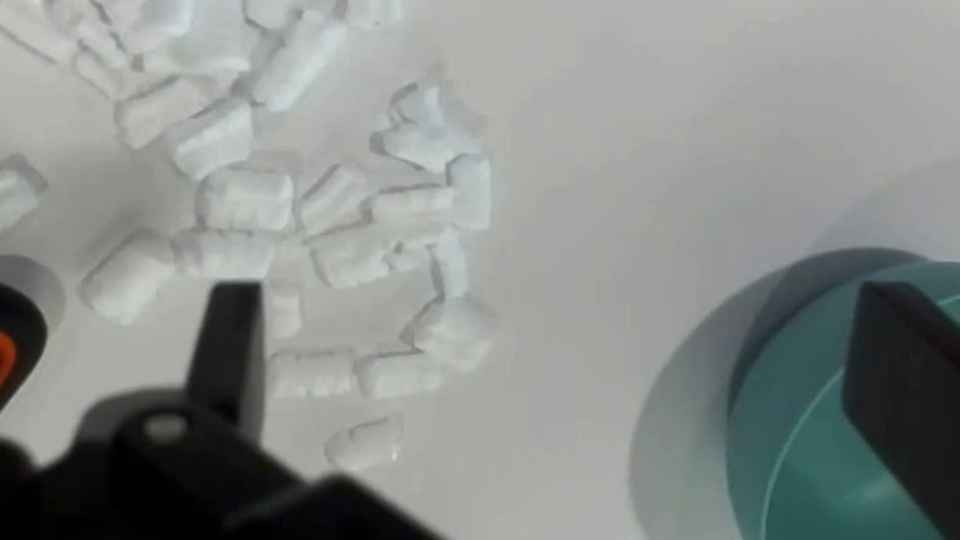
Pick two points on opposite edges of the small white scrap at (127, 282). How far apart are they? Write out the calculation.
Actual size: about 3.6 cm
Opposite edges: (98, 312), (168, 241)
Apparent size = sqrt((168 - 98)^2 + (312 - 241)^2) = 100 px
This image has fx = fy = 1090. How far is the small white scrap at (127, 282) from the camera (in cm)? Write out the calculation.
Distance from the camera = focal length * actual size / apparent size = 1090 * 3.6 / 100 = 39.2 cm
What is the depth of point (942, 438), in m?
0.134
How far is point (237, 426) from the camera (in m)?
0.126
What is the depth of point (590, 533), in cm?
48.2
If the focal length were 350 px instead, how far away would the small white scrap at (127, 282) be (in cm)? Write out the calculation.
Distance from the camera = focal length * actual size / apparent size = 350 * 3.6 / 100 = 12.6 cm
